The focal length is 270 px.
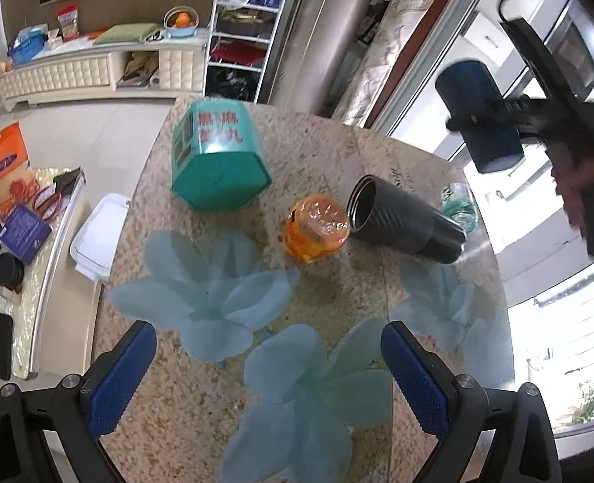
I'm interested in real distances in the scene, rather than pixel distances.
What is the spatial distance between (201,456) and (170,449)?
0.03m

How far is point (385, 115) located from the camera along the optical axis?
1412mm

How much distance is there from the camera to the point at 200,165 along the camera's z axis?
9.27 inches

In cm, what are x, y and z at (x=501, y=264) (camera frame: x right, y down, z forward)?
(63.9, 6.7, 66.0)

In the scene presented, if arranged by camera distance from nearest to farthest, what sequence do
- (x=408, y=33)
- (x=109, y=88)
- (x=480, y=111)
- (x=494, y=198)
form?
(x=480, y=111) < (x=408, y=33) < (x=109, y=88) < (x=494, y=198)

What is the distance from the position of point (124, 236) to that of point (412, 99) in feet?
5.06

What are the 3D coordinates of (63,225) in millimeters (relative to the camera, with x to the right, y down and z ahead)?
(-597, -45, 499)

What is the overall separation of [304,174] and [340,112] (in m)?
1.22

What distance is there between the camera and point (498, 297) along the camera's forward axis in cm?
41.1

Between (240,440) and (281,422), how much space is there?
0.04 m

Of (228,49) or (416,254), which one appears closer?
(416,254)

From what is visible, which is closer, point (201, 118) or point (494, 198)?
point (201, 118)

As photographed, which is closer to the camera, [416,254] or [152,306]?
[152,306]

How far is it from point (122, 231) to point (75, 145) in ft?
4.56

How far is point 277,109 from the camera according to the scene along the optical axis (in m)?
0.44

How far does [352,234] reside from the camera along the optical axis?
35.1cm

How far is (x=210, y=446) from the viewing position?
19.2 cm

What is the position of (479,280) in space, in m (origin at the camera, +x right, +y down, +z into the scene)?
(0.336, 0.069, 0.408)

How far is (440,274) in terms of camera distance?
0.38 metres

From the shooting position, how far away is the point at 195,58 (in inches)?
45.65

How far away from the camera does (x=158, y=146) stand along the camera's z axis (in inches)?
12.95

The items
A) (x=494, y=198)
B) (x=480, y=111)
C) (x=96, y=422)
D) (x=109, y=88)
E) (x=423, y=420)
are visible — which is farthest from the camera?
(x=494, y=198)

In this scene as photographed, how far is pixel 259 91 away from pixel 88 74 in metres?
1.11
